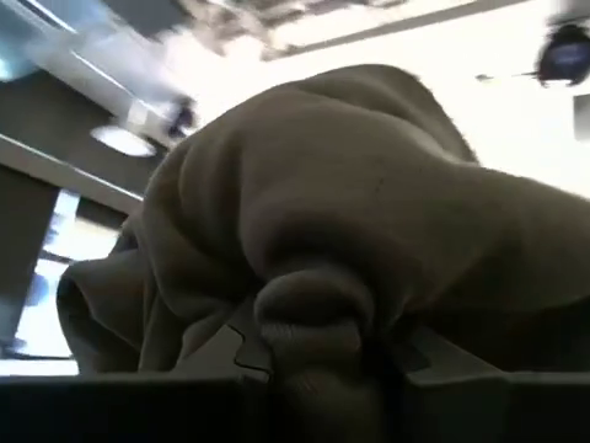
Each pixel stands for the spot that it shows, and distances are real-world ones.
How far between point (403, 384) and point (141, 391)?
1.56 inches

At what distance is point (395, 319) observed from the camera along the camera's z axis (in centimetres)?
7.8

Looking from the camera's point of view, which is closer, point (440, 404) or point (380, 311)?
point (440, 404)

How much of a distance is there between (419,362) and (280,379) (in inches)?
0.89

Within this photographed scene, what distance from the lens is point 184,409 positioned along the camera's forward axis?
0.035 metres

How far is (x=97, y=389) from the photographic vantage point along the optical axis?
3.4 centimetres

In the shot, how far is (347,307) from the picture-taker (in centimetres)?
7.1

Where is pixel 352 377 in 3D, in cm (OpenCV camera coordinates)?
(1.0, 2.7, 6.8)

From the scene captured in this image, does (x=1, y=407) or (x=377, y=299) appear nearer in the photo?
(x=1, y=407)

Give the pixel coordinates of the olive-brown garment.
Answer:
[314, 307]

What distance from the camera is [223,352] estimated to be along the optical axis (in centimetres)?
6.4

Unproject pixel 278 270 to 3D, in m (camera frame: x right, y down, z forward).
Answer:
(-0.003, 0.010, 0.080)

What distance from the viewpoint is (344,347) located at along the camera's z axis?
0.223 feet

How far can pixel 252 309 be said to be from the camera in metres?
0.082

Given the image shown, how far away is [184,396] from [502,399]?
0.096 ft

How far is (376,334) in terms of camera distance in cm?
7.3
